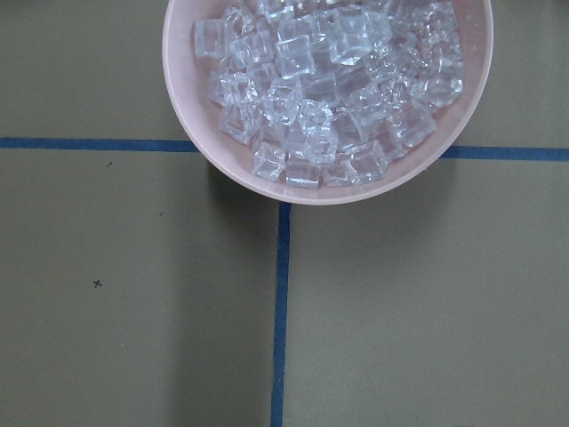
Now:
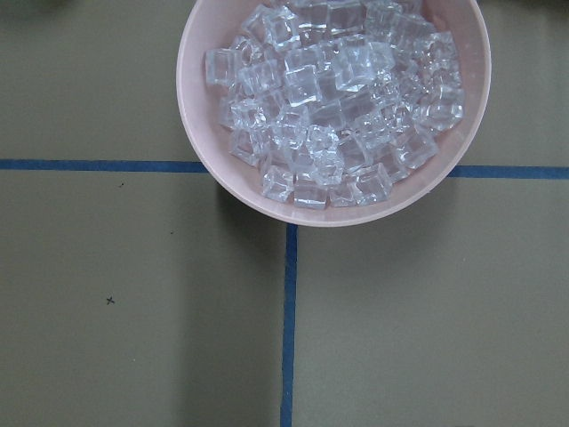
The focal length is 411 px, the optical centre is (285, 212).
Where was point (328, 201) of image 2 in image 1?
[321, 180]
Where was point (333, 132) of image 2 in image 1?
[327, 107]
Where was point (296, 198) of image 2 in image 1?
[288, 177]
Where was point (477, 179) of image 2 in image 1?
[477, 160]
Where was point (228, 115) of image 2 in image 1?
[218, 89]
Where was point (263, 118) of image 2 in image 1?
[255, 93]
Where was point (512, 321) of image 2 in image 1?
[510, 307]
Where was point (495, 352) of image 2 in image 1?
[492, 339]
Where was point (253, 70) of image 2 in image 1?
[244, 42]
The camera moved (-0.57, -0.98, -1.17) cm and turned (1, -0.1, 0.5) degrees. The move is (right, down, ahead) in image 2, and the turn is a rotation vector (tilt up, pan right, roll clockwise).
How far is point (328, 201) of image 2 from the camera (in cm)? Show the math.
Match in image 1: (321, 180)
Lens distortion: small
With the camera's turn undone = (321, 180) rotated by (-1, 0.1, -0.5) degrees = (321, 187)
Shift in y = 187 - 201 = -14 px
Pixels from centre = 187 - 212 = -25 px
Depth = (focal length * move down - pixels from centre * move ahead) / shift = (411 * (-0.98) - (-25) * (-1.17)) / (-14) = (-402.78 - 29.25) / (-14) = -432.03 / (-14) = 30.9 cm
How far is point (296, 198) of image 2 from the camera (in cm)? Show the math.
Match in image 1: (288, 177)
Lens distortion: small
With the camera's turn undone = (288, 177) rotated by (-1, 0.1, -0.5) degrees = (288, 184)
Shift in y = 184 - 198 = -14 px
Pixels from centre = 184 - 212 = -28 px
Depth = (focal length * move down - pixels from centre * move ahead) / shift = (411 * (-0.98) - (-28) * (-1.17)) / (-14) = (-402.78 - 32.76) / (-14) = -435.54 / (-14) = 31.1 cm
